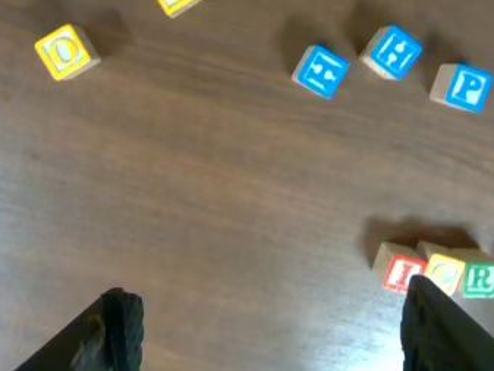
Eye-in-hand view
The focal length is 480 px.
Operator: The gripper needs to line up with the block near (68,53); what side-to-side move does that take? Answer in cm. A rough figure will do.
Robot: Estimate: 13 centimetres left.
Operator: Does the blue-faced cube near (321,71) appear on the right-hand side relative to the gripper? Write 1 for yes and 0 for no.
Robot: 1
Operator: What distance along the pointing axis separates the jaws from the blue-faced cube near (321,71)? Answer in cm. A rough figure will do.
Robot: 27 centimetres along the approach axis.
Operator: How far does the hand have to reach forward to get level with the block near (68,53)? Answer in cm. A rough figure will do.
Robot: It's 26 centimetres.
